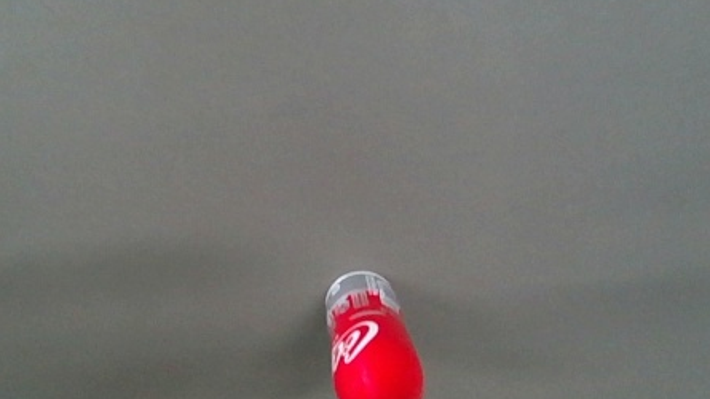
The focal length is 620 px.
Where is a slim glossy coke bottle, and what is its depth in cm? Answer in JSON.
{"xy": [375, 363], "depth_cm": 33.2}
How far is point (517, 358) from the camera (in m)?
0.471
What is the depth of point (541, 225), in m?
0.435
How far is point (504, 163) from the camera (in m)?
0.419
